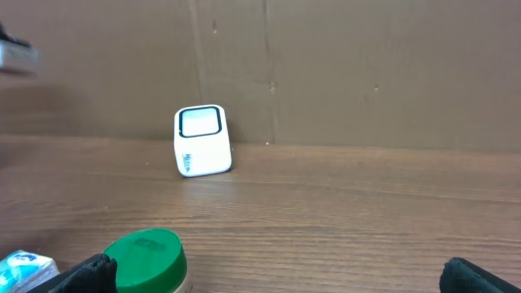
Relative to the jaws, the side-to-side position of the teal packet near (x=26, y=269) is 11 inches to the left.
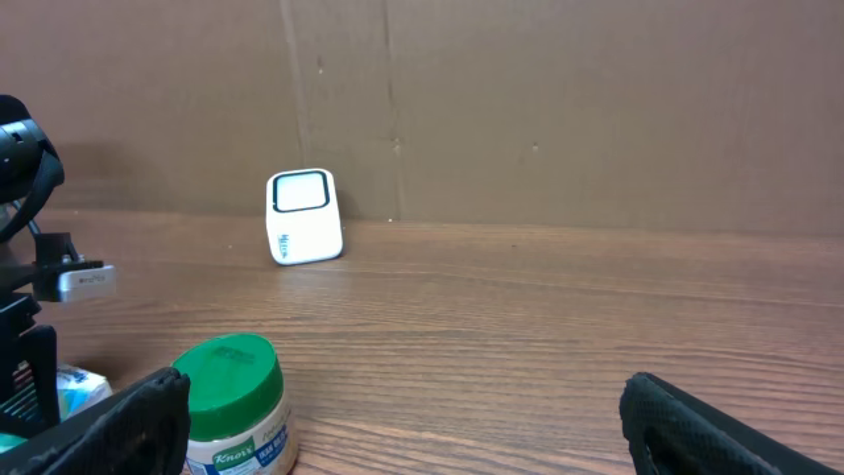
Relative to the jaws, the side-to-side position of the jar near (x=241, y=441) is 4 inches to the left.
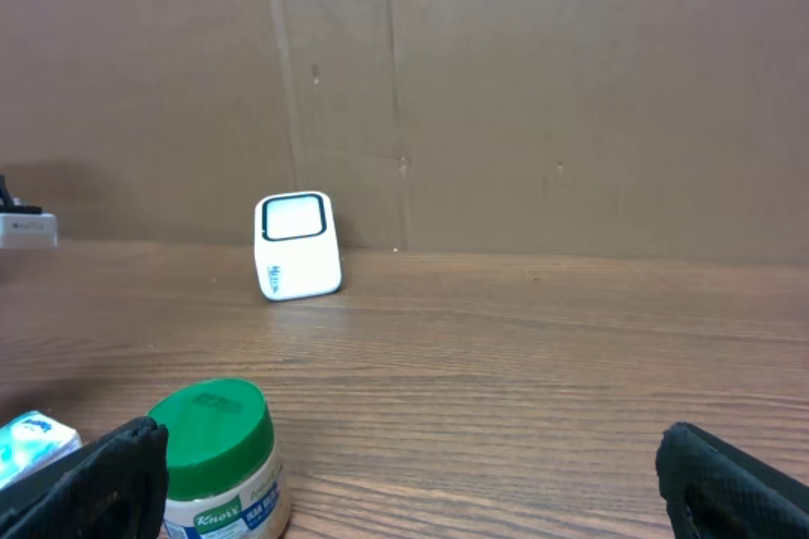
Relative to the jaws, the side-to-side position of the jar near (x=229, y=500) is 4 inches to the left.
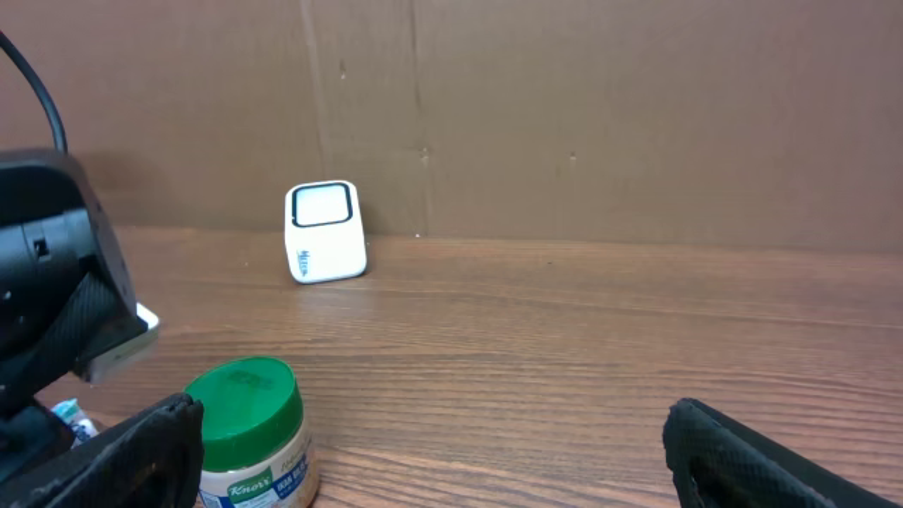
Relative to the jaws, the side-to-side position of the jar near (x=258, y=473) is 4 inches to the left.
